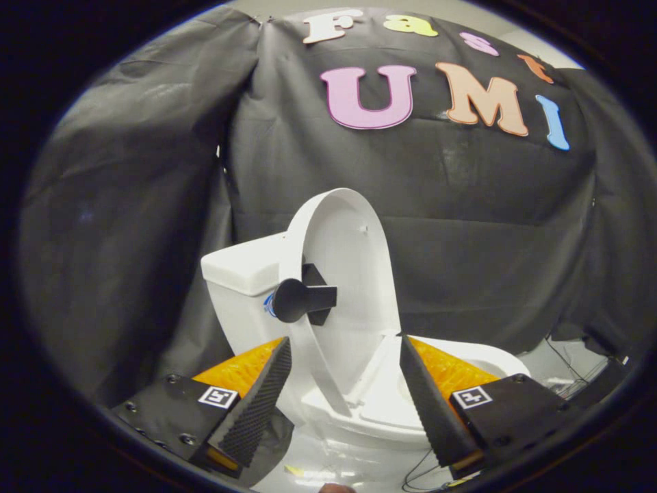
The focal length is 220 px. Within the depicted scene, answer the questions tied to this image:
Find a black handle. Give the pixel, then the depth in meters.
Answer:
[303,299], 0.207 meters

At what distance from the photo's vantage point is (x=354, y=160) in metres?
0.65

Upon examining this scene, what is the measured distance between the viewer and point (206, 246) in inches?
23.34

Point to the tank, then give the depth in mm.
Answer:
[245, 270], 247 mm

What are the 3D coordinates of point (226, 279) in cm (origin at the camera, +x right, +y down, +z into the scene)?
(-13.1, 4.6, 26.2)

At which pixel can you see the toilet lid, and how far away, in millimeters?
(348, 254), 417 millimeters

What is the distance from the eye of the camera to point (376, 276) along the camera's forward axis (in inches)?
19.83

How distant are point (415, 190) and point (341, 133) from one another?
0.32 metres

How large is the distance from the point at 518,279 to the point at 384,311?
59.5 centimetres

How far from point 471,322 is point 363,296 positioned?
56.6 cm

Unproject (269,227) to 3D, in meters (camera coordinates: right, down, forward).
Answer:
(-0.201, -0.073, 0.738)

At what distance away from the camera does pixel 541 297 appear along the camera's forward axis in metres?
0.60

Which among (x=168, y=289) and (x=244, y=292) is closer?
(x=244, y=292)

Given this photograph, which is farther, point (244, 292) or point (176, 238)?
point (176, 238)

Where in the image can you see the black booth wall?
(135, 205)

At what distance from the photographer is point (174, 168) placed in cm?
44.0

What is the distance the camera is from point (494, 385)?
57 millimetres

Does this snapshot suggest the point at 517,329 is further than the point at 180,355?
Yes

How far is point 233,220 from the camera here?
705 millimetres

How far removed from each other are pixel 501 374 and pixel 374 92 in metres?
0.97

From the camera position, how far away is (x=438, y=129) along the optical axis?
1.812ft
